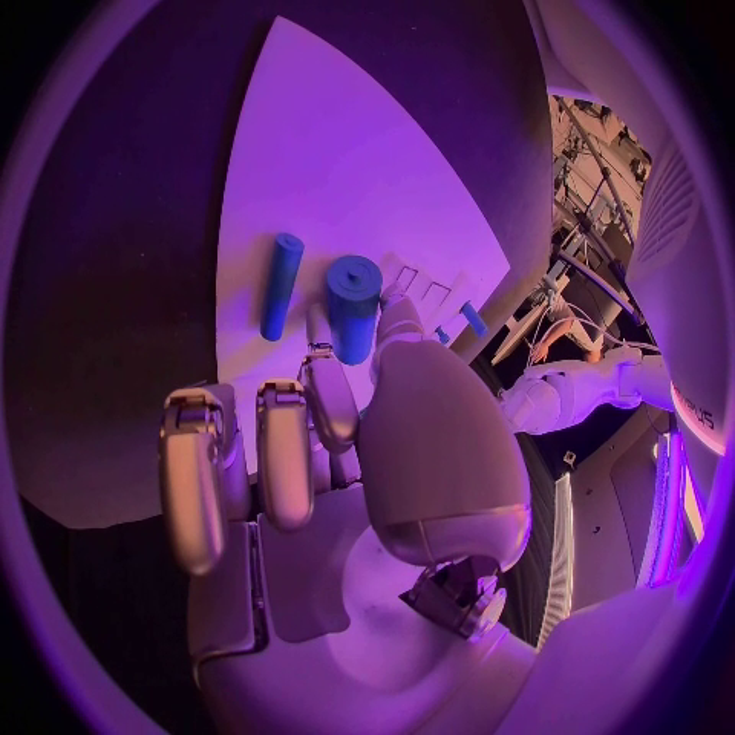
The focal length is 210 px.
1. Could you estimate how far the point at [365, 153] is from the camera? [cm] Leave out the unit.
8.4
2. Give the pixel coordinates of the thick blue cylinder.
[354, 307]
